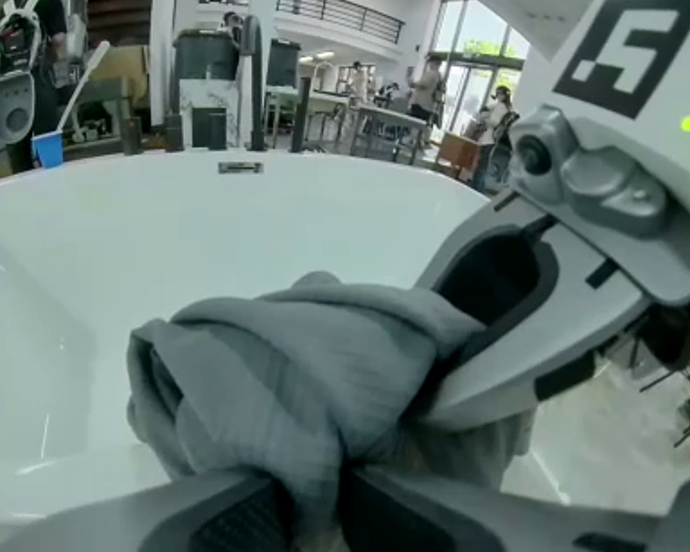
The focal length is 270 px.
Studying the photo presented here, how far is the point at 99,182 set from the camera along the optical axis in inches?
18.46

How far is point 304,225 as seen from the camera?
776 millimetres

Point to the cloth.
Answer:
[284, 378]

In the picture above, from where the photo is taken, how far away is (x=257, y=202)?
2.252ft

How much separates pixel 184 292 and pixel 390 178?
0.704 meters

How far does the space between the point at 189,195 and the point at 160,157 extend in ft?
0.362

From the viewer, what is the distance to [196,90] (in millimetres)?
1737

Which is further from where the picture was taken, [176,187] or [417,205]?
[417,205]

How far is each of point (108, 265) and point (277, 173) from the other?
1.616ft

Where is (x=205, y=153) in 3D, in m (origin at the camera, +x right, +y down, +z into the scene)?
(-0.315, -0.296, 0.574)

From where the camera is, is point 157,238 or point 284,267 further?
point 284,267

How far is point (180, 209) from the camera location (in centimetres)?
59.5

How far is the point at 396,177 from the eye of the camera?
857mm

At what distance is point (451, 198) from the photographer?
922 millimetres

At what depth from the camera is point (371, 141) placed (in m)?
3.086

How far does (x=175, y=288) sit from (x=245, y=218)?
276 millimetres

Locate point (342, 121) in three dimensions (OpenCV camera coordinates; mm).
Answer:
(-8, -1646, 2767)

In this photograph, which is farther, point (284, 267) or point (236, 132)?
point (236, 132)
